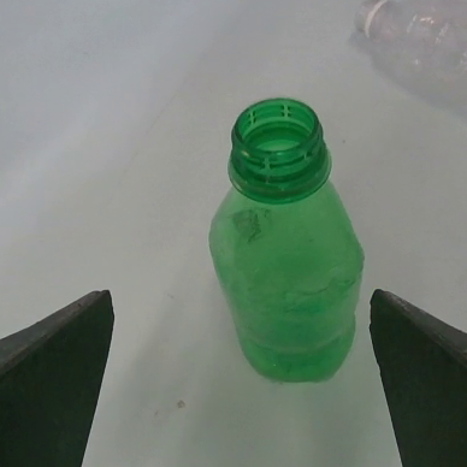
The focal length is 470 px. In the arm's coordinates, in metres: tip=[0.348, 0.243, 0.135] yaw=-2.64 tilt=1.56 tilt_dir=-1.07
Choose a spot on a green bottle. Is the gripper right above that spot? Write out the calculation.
Green bottle: at (285, 265)
Where the gripper would land: (276, 422)
Gap right in the image ≈ 0.016 m
Gap up in the image ≈ 0.016 m
Image right, in the arm's axes = (cos(yaw), sin(yaw)) = (cos(-2.64), sin(-2.64)) = (-0.877, -0.481)
Image up, in the arm's axes = (-sin(yaw), cos(yaw)) = (0.481, -0.877)
Move = gap right · image right + gap up · image up = 0.016 · (-0.877, -0.481) + 0.016 · (0.481, -0.877) = (-0.006, -0.022) m
Target = tip + move = (0.348, 0.243) + (-0.006, -0.022) = (0.342, 0.221) m
Distance to move = √((-0.006)² + (-0.022)²) = 0.023 m
Lined up (within 0.02 m)? 0.023 ≥ 0.02, so no
